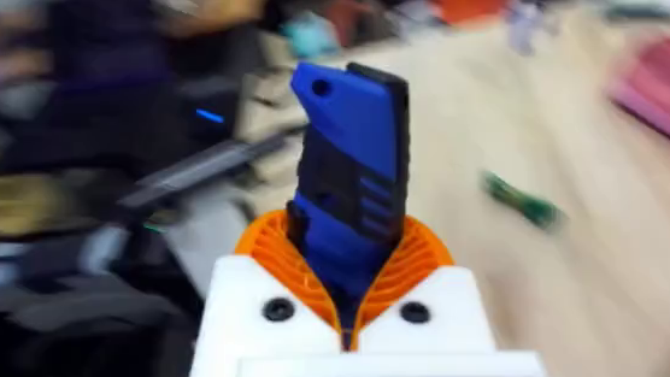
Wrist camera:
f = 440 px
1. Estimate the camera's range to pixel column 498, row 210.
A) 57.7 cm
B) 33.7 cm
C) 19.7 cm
A)
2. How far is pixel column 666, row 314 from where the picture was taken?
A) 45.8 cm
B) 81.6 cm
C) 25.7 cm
A)
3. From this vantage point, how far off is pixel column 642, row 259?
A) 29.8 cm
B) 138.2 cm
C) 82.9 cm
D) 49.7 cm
D)
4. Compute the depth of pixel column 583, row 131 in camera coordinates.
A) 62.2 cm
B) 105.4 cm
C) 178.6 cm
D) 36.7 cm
A)
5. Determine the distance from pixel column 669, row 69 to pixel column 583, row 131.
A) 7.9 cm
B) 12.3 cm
B)
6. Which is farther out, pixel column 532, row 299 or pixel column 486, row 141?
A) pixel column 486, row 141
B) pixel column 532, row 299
A)
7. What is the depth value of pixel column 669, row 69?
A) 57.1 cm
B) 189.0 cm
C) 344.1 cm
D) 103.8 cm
A)
